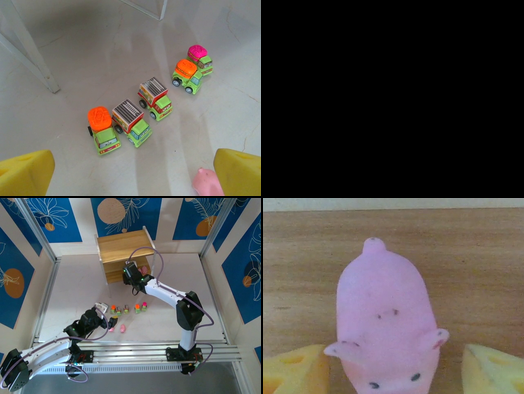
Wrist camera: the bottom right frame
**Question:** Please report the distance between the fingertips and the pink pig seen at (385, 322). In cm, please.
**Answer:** 2.4 centimeters

